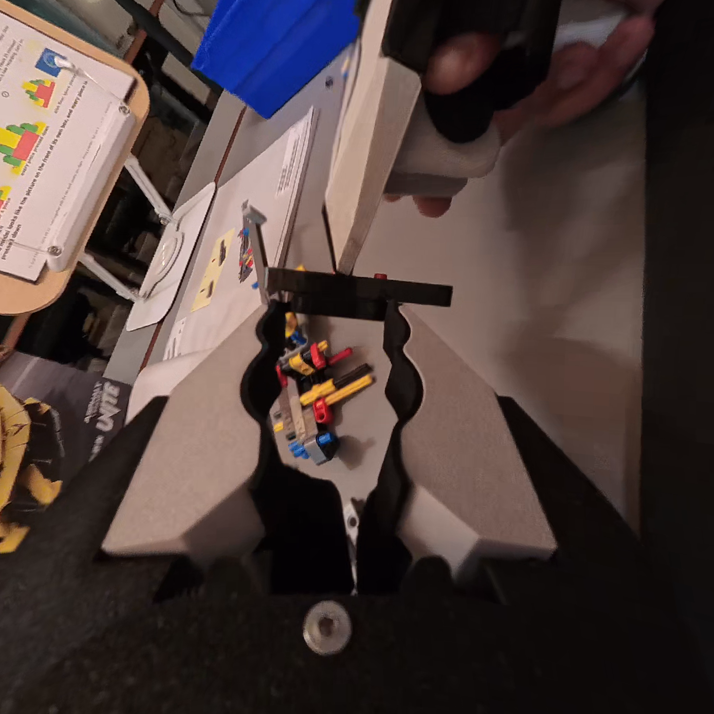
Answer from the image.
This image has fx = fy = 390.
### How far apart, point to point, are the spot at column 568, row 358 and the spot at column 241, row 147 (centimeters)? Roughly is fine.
55 cm.

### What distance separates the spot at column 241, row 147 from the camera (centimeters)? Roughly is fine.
54 cm.

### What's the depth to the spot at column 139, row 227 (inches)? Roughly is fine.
94 in.

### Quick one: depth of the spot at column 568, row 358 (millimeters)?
159 mm.

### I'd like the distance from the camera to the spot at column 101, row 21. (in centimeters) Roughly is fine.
344 cm.

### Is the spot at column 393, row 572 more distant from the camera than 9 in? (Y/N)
N.

